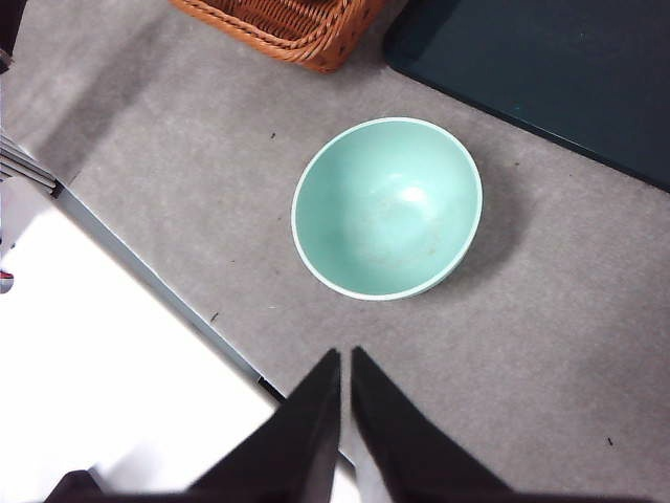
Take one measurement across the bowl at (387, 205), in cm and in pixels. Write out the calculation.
Actual span ≈ 11.7 cm
Edge pixels: (291, 209), (482, 209)
Apparent span = 482 − 291 = 191 px
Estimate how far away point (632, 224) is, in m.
0.293
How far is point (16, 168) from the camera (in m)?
0.470
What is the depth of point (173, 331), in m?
0.374
